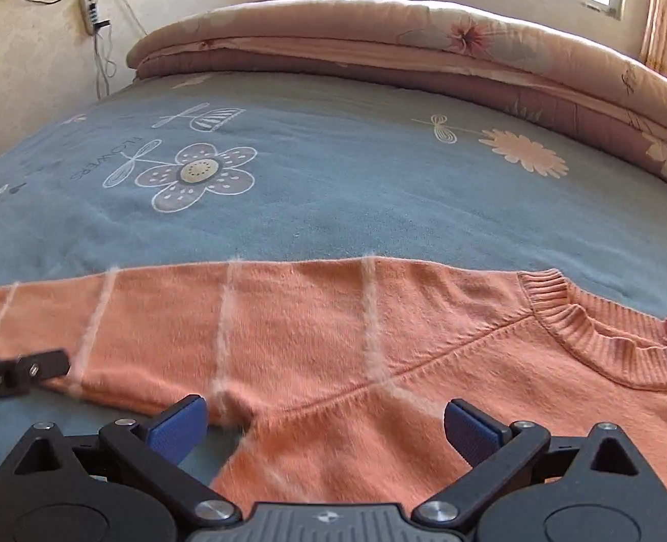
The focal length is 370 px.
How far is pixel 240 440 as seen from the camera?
0.19 m

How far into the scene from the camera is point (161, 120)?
621 millimetres

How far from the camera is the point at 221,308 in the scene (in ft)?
0.89

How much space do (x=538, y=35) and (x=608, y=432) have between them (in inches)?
30.07

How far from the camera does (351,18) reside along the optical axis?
0.69m

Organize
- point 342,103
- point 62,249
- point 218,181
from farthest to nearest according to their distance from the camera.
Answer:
point 342,103, point 218,181, point 62,249

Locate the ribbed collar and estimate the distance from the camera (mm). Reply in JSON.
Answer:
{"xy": [610, 340], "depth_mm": 251}

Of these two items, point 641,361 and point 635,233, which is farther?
point 635,233

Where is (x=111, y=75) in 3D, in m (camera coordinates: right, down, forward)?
(-0.982, -0.916, 1.335)

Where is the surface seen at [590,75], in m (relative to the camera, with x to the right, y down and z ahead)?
(0.481, -0.386, 0.527)

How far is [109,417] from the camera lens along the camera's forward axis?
20.9cm

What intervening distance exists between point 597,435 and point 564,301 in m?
0.25

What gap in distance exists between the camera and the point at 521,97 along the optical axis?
63.0 cm

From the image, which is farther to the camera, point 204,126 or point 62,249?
point 204,126

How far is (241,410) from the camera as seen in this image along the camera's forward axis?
0.21 metres

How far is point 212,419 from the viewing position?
20.8 cm

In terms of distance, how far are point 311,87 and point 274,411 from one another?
0.69 m

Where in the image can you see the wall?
[43, 56]

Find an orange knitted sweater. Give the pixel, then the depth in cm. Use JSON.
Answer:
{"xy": [442, 349], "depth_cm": 25.0}

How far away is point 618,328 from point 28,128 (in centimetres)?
180.3
